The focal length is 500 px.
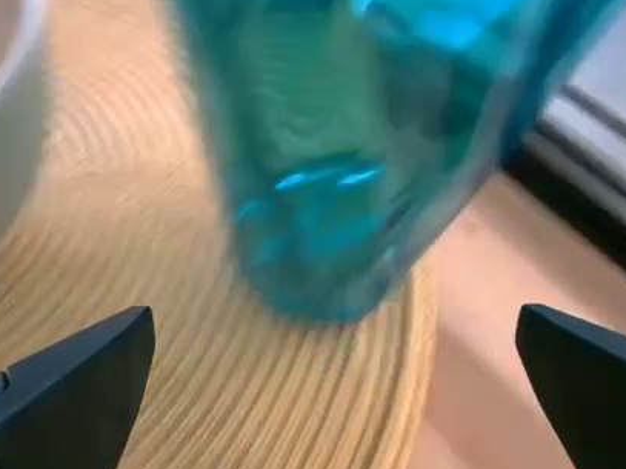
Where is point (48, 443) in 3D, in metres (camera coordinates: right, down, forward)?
(-0.037, 0.029, 0.067)

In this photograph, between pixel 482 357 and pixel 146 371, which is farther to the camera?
pixel 482 357

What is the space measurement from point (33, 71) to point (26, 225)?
0.08 meters

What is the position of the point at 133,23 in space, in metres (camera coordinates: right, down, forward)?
(-0.085, -0.100, 0.234)

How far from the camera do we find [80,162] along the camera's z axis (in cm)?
18.7

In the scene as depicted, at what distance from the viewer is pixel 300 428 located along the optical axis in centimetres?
14.2

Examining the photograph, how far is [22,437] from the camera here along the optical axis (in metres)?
0.06

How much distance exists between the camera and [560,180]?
204 millimetres

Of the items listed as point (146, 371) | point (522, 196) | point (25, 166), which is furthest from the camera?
point (522, 196)

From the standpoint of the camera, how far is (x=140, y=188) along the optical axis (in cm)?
18.3

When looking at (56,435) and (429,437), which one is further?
(429,437)

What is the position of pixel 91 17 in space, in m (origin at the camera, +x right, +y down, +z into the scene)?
(-0.106, -0.103, 0.234)

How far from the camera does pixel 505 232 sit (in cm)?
18.6

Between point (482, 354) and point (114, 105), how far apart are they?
17.0 cm

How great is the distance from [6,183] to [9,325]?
0.06 meters

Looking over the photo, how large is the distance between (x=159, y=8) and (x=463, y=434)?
22.8cm

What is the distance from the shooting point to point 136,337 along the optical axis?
0.312ft

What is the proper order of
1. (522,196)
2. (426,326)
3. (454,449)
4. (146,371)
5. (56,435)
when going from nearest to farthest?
(56,435) < (146,371) < (454,449) < (426,326) < (522,196)

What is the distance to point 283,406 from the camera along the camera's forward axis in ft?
0.47

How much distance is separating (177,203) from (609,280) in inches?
6.19

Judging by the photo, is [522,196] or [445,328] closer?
[445,328]

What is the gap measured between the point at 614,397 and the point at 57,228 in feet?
0.55

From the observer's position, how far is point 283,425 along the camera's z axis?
14.2cm
